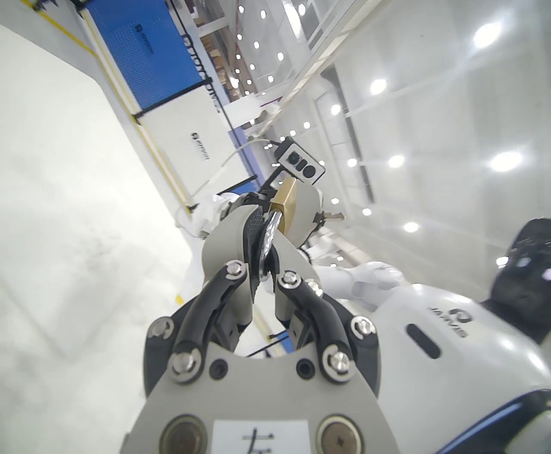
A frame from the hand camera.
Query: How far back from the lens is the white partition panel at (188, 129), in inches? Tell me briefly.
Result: Depth: 110.2 inches.
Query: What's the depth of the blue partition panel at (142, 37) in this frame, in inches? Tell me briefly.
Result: 92.6 inches, roughly.
